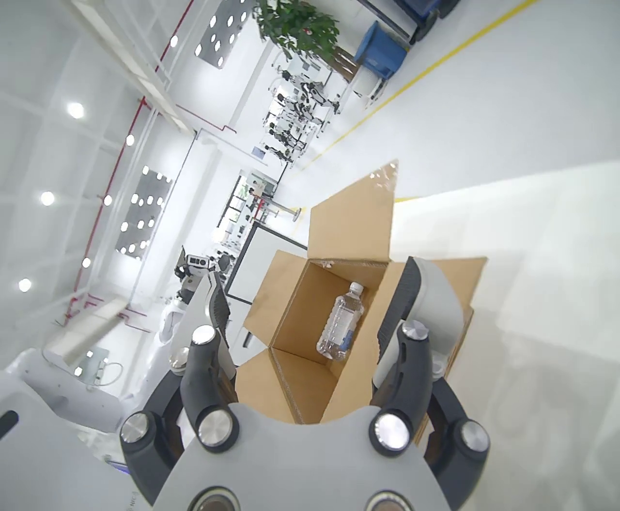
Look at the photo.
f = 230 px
The box at pixel <290, 290> sits 505 mm from the camera.
Looking through the camera, pixel <176, 309> is about 638 mm away.
The image puts pixel <294, 26> at a depth of 2442 mm.
Pixel <454, 372> has a depth from the camera of 319 mm.
The depth at pixel <236, 293> is 1095 mm.
Comparing pixel <519, 318> with pixel <402, 66>, the object at greater depth is pixel <402, 66>.
From where the picture was taken, pixel <272, 283> is about 578 mm away.
